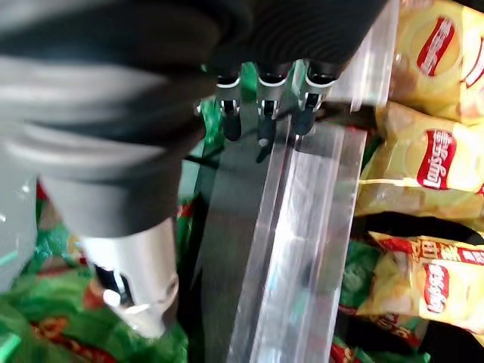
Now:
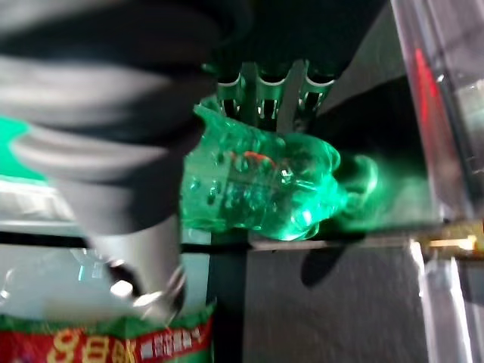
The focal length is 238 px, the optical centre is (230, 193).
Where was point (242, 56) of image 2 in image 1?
on the gripper
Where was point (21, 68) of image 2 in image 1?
on the gripper
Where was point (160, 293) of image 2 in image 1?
on the gripper
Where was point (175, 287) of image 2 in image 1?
on the gripper
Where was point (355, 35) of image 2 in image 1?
on the gripper
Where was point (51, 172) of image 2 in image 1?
on the gripper
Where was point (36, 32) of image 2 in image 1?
on the gripper
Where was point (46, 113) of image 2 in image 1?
on the gripper
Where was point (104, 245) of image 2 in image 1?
on the gripper
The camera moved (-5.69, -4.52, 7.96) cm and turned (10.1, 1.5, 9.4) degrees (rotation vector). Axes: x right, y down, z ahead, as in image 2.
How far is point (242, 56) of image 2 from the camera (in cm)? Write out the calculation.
Match in image 1: it moves with the camera, so can't triangulate
Estimated depth ≈ 8.1 cm
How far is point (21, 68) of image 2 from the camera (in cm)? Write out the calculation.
Match in image 1: it moves with the camera, so can't triangulate
Estimated depth ≈ 4.2 cm
